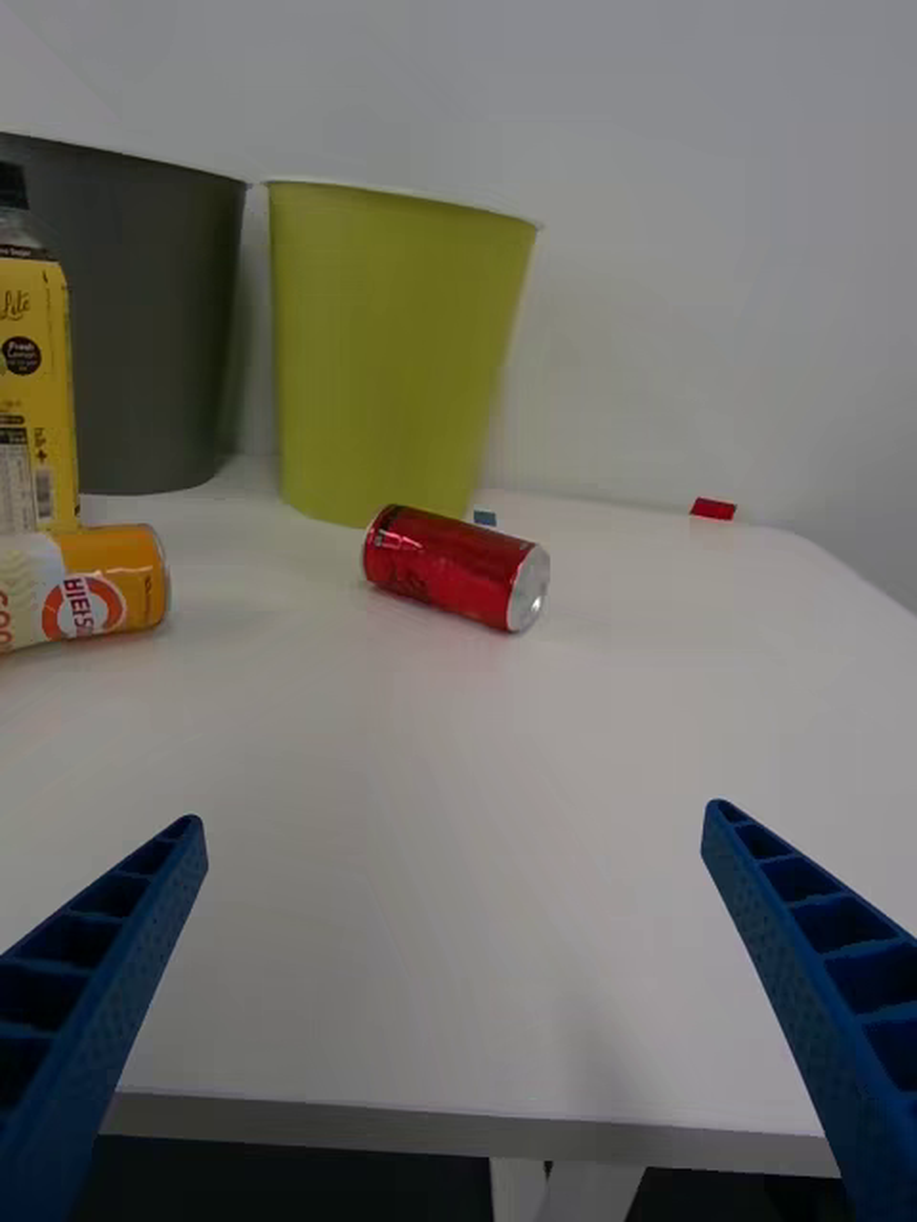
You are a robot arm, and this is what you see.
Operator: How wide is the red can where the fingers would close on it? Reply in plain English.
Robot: A gripper closing on the red can needs an opening of about 5.4 cm.
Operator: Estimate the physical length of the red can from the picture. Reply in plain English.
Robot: The actual length of the red can is close to 11.3 cm.
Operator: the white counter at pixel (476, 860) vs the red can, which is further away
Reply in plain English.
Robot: Of the white counter and the red can, the more distant from the viewpoint is the red can.
